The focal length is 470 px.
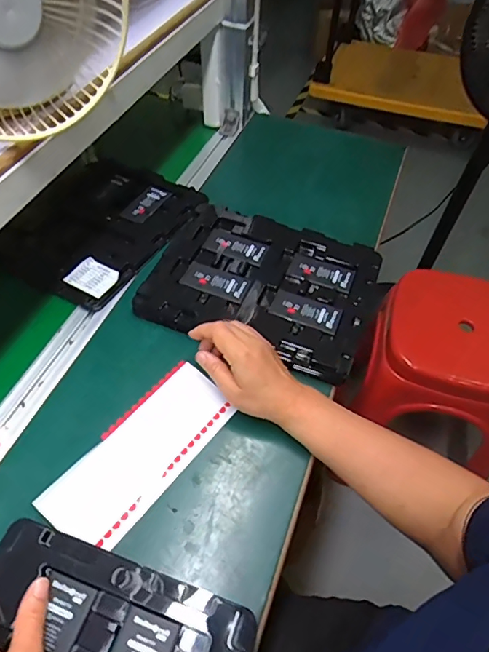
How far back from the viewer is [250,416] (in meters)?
0.506

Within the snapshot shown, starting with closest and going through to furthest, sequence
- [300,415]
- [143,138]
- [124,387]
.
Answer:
[300,415], [124,387], [143,138]

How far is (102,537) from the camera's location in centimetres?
43.8

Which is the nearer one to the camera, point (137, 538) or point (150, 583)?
point (150, 583)

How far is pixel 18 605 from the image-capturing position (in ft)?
1.148

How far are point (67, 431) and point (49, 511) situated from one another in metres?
0.088

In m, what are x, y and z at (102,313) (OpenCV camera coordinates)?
(-0.180, -0.015, 0.594)

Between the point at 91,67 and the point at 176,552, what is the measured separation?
468 millimetres

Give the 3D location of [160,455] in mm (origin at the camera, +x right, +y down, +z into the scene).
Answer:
(-87, 133, 483)

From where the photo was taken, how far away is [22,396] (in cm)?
53.0

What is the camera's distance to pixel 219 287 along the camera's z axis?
60.6cm

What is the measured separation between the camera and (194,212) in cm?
69.6

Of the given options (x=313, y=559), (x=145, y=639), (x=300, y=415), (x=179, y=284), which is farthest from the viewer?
(x=313, y=559)

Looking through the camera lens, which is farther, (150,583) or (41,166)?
(41,166)

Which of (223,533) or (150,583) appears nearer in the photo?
(150,583)

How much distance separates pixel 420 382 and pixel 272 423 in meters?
0.493

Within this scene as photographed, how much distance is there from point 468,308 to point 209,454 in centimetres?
68.8

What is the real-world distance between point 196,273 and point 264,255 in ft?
0.328

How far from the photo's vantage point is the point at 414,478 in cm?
45.4

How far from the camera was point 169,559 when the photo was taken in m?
0.430

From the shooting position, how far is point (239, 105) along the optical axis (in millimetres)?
856

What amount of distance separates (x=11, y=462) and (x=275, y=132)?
0.744m

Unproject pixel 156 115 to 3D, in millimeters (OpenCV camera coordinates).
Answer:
(-184, -438, 985)
